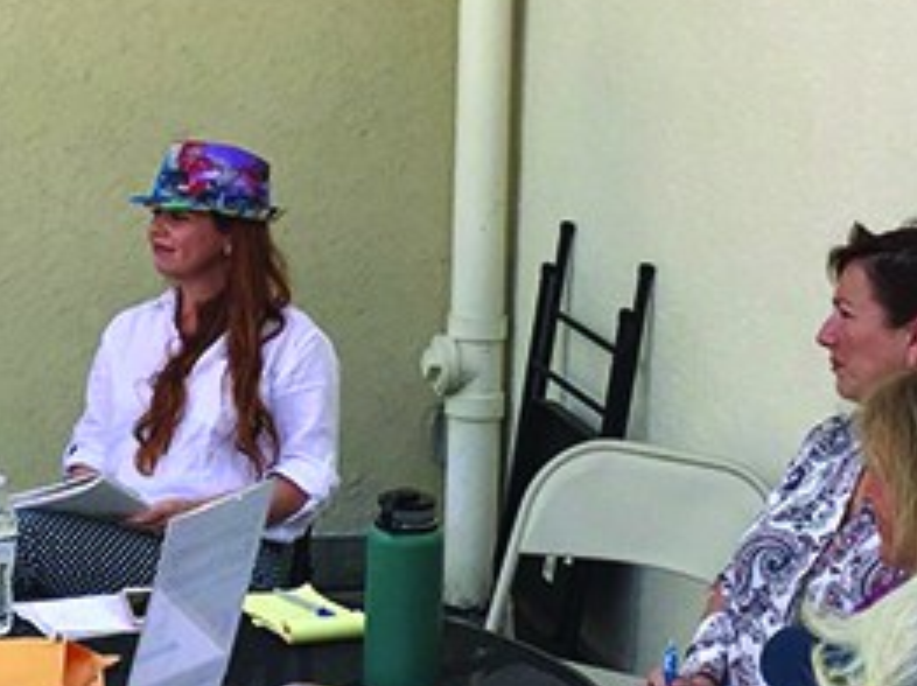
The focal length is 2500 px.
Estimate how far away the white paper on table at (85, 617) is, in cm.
371.5
